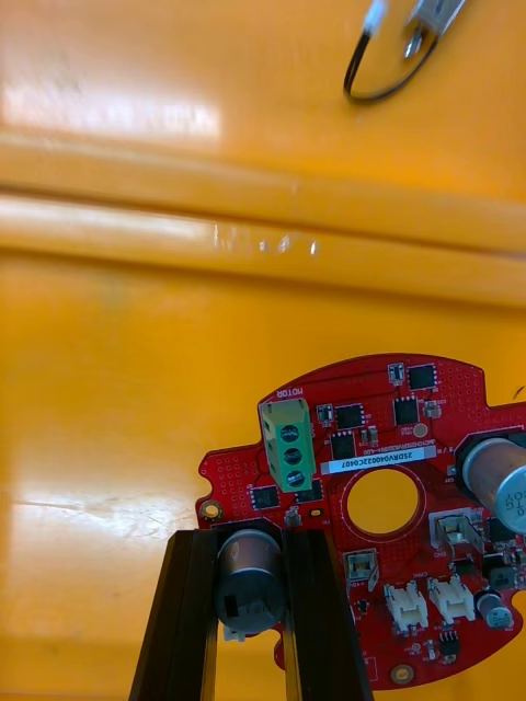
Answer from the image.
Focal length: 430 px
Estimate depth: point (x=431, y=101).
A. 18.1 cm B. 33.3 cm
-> A. 18.1 cm
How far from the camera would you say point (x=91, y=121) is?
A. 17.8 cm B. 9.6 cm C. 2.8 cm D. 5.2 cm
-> A. 17.8 cm
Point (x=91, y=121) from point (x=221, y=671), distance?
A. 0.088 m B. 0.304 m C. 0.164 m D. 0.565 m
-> B. 0.304 m
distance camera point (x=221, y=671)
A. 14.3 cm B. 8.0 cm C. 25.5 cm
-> C. 25.5 cm
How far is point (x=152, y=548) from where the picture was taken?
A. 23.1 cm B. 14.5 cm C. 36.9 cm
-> A. 23.1 cm
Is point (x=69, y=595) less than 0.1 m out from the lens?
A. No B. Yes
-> A. No
